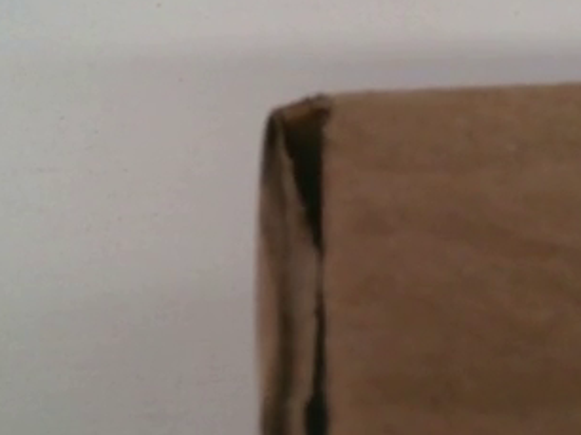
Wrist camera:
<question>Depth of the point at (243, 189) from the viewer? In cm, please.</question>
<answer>It's about 18.4cm away.</answer>
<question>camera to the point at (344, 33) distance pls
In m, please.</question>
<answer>0.210m from the camera.</answer>
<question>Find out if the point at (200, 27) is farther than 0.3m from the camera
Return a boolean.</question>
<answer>False</answer>
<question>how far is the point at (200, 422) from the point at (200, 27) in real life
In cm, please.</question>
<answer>roughly 10.6cm</answer>
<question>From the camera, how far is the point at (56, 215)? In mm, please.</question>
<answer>177mm, roughly.</answer>
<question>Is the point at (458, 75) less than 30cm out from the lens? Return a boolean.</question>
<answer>True</answer>
